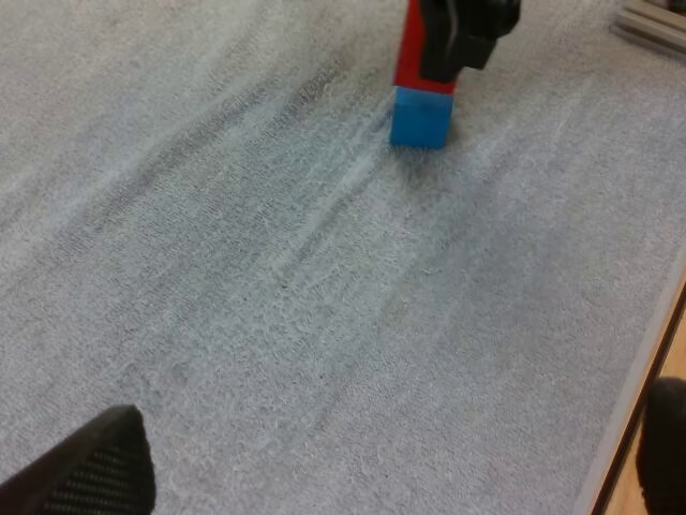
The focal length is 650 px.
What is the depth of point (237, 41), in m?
0.51
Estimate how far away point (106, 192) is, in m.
0.44
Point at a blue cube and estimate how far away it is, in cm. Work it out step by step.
Location: (422, 113)
Edges: (393, 115), (449, 122)
Size in the image = sqrt((449 - 393)^2 + (122 - 115)^2) = 56 px
Actual size: about 3.7 cm
Distance from the camera = focal length * actual size / size in the image = 650 * 3.7 / 56 = 42.9 cm
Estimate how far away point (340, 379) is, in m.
0.37
